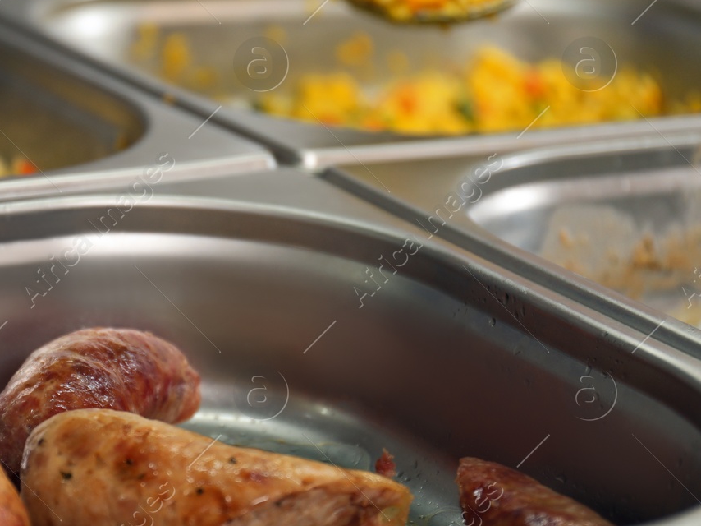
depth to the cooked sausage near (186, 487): 50 cm
